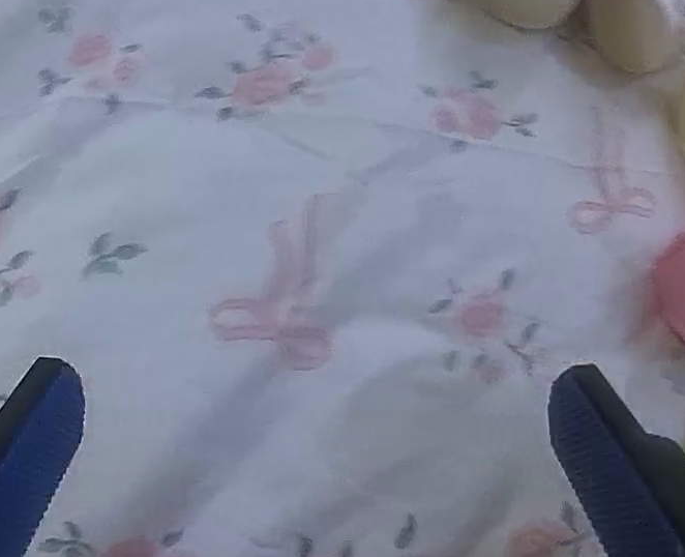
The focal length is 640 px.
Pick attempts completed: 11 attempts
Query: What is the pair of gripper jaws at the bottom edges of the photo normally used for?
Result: Grasping and holding objects
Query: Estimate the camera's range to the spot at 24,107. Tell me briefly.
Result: Maybe 21.7 cm.
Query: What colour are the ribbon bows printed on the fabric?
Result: The printed ribbon bows are pink.
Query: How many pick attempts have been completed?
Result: 11 pick attempts have been completed.
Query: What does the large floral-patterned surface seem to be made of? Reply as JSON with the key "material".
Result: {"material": "fabric"}
